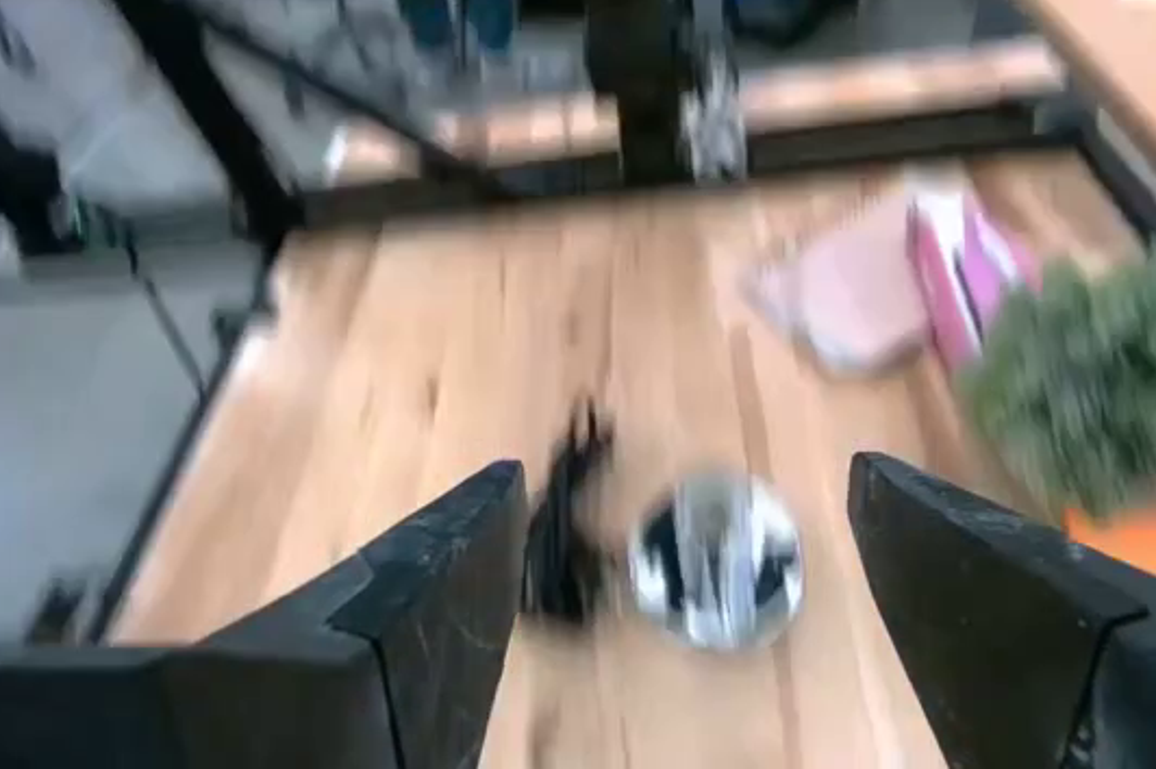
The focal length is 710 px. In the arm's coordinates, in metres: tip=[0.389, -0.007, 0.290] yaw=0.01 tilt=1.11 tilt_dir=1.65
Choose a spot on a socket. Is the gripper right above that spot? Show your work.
Socket: at (718, 557)
Going straight down, the gripper lands: below the image
Gap right in the image ≈ 0.007 m
Gap up in the image ≈ 0.133 m
Image right, in the arm's axes = (cos(yaw), sin(yaw)) = (cos(0.01), sin(0.01)) = (1.000, 0.010)
Image up, in the arm's axes = (-sin(yaw), cos(yaw)) = (-0.010, 1.000)
Move = gap right × image right + gap up × image up = 0.007 × (1.000, 0.010) + 0.133 × (-0.010, 1.000) = (0.006, 0.133) m
New position = tip + move = (0.389, -0.007) + (0.006, 0.133) = (0.395, 0.126) m
Distance to move = √(0.006² + 0.133²) = 0.133 m
Lined up (within 0.02 m)? 0.133 ≥ 0.02, so no
